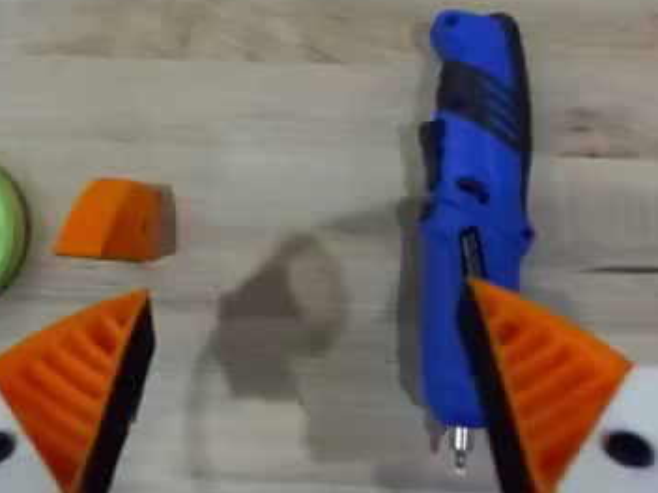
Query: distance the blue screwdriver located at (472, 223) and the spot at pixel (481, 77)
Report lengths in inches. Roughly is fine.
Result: 3 inches
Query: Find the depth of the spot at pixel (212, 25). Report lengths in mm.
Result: 374 millimetres
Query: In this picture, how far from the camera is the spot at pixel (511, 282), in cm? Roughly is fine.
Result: 34 centimetres
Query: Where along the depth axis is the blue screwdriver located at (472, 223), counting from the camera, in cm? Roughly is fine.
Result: 33 centimetres
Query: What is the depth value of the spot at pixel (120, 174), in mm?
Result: 370 millimetres
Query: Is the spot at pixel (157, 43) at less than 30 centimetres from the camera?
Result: no
